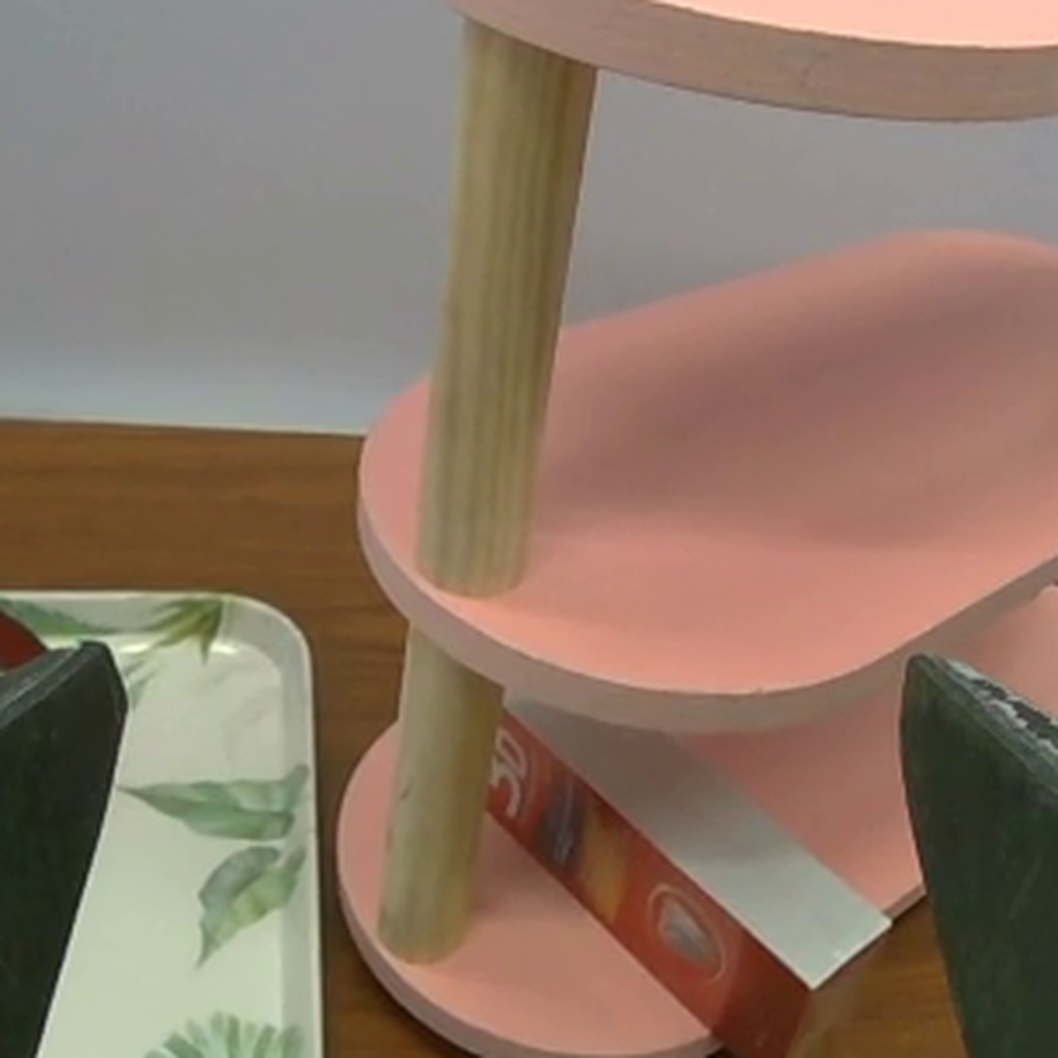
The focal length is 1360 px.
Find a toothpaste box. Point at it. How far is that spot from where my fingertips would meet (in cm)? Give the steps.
Where the fingertips would meet: at (505, 685), depth ≈ 14.8 cm
Toothpaste box: at (664, 848), depth ≈ 43.8 cm
Forward = object depth - fingertip depth = 43.8 - 14.8 = 29.0 cm
Right of the fingertips ≈ 3.5 cm
Down from the fingertips ≈ 10.1 cm
Straight-line distance = √(forward² + right² + down²) = √(29.0² + 3.5² + 10.1²) = 30.9 cm
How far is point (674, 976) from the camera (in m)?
0.45
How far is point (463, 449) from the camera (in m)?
0.34
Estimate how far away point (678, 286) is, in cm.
77.4
